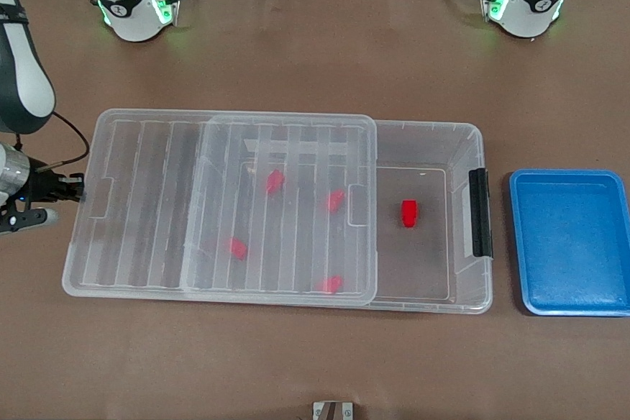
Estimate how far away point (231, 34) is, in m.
1.313
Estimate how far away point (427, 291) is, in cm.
105.4
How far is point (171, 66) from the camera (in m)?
1.281
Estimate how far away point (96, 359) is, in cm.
101.5
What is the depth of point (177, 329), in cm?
103.7
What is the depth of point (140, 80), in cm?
126.4
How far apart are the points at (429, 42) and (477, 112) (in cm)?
24.1
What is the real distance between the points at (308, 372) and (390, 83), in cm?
73.7
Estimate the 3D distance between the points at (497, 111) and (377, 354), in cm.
66.8
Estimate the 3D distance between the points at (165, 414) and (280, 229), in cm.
45.8
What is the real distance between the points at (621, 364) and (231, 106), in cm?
106.5
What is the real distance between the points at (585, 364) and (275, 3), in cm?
117.1
